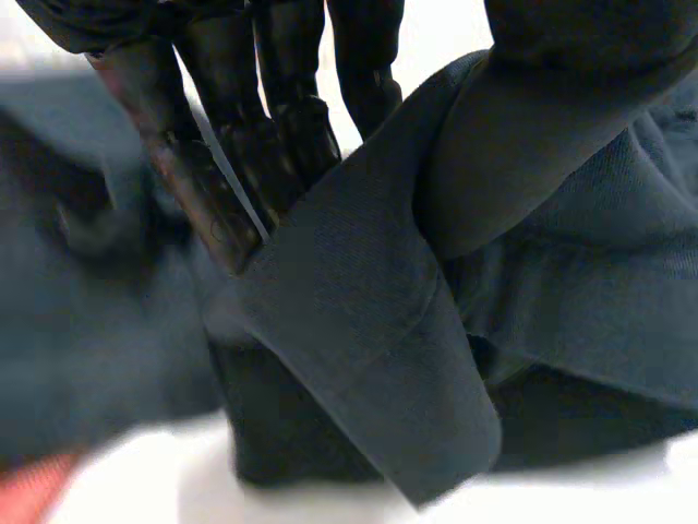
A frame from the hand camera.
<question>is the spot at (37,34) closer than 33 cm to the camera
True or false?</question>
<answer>False.</answer>
